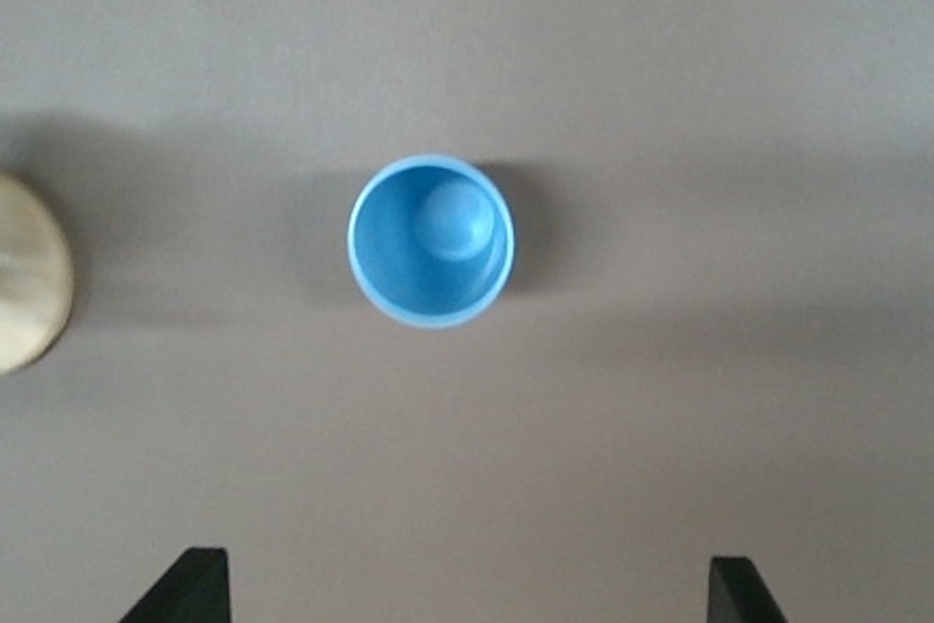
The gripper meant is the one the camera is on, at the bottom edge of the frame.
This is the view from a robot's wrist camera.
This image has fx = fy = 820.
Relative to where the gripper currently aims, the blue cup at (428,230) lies 4.6 cm to the left and 7.1 cm up.
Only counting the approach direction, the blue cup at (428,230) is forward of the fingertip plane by 32.4 cm.
